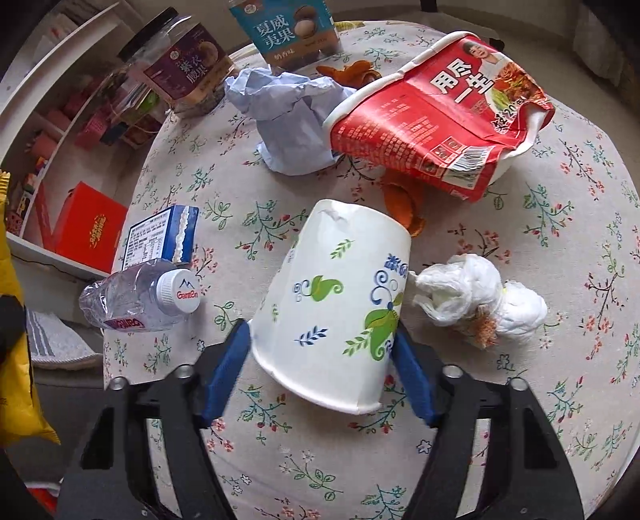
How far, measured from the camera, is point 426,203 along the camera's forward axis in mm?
142

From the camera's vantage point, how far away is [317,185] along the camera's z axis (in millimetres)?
170

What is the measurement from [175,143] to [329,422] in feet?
1.16

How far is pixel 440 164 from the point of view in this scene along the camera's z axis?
0.294 feet

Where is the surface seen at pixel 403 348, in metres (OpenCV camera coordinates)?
(0.034, 0.035, 0.093)

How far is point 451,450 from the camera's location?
0.136ft

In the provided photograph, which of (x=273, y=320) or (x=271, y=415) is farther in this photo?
(x=271, y=415)

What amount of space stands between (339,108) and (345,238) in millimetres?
70

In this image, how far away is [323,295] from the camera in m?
0.09

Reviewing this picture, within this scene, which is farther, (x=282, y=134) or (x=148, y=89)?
(x=148, y=89)

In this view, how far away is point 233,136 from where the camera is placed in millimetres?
223

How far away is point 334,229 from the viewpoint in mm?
101

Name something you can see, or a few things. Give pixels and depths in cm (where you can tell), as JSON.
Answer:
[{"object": "clear water bottle", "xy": [136, 296]}, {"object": "white tissue wad", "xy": [472, 300], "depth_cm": 8.6}, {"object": "blue carton", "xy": [160, 236], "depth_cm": 19.0}, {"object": "crushed red noodle bowl", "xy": [432, 116], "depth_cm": 10.2}]

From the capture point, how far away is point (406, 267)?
0.349ft

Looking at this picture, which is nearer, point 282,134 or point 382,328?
point 382,328

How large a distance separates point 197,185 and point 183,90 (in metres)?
0.14

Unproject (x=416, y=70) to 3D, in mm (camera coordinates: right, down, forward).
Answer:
(60, -118, 110)

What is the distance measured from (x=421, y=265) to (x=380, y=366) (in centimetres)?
6.7
